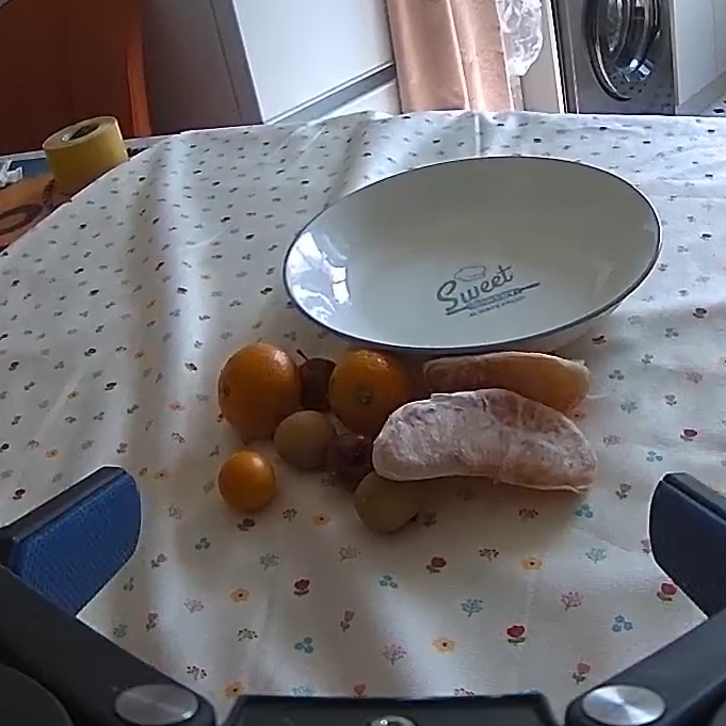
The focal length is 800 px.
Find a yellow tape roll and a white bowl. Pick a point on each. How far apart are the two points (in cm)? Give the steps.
Yellow tape roll: at (81, 150), depth ≈ 71.9 cm
White bowl: at (461, 257), depth ≈ 47.7 cm
Gap in the image plane ≈ 35.8 cm
Depth gap = 71.9 − 47.7 = 24.2 cm
Distance = √(gap in the image plane² + depth gap²) = √(35.8² + 24.2²) = 43.2 cm
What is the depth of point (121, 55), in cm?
122.7
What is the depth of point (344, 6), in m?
1.327
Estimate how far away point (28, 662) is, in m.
0.060
